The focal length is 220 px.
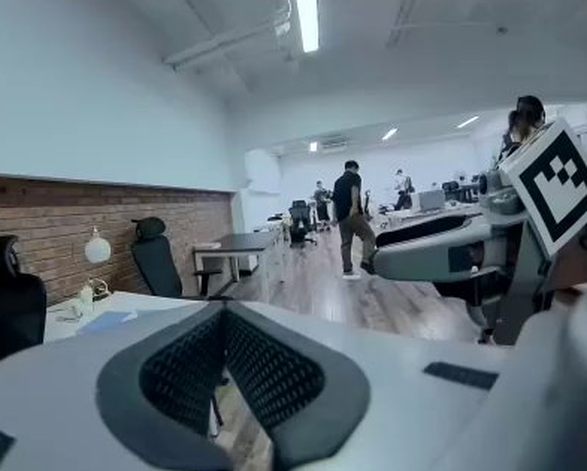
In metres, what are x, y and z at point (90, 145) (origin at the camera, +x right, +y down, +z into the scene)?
(-1.138, -0.493, 0.884)

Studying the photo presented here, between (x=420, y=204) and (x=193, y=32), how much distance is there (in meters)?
3.587

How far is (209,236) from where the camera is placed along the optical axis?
2.695 m

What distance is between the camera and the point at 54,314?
662mm

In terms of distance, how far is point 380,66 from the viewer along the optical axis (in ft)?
9.844

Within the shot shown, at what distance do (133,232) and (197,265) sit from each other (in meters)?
0.975

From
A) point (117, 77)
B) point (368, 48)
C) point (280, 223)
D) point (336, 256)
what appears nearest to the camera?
point (117, 77)

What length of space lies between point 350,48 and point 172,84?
8.991 feet

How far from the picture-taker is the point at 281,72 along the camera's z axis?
10.052 feet

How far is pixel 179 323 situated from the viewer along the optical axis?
3.27 inches

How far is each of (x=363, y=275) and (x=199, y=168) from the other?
8.567ft

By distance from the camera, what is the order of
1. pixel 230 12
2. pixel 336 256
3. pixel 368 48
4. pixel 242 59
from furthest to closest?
pixel 336 256 > pixel 368 48 > pixel 242 59 > pixel 230 12

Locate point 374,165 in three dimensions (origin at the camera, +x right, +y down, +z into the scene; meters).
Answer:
(2.106, -1.709, 5.759)

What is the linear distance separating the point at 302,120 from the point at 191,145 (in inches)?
74.15

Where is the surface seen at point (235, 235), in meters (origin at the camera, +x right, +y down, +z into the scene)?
(-0.782, 0.011, 3.050)

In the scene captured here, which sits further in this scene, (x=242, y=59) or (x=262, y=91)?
(x=262, y=91)

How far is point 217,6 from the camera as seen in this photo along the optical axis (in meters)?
1.524

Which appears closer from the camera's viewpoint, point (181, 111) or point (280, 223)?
point (181, 111)

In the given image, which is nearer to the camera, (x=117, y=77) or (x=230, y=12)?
(x=117, y=77)

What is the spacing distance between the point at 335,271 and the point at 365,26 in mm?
3507

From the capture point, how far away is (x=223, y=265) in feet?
10.033

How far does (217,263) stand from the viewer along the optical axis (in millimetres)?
2824

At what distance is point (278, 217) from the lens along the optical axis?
565.5 centimetres
